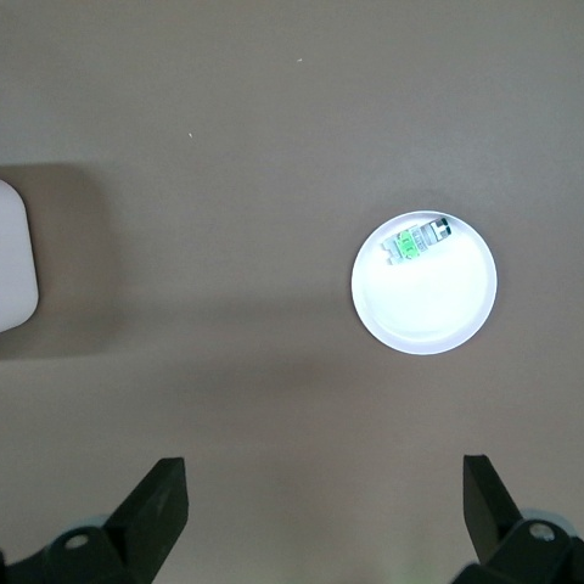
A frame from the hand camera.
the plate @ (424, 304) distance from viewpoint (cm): 61.7
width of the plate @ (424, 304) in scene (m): 0.184
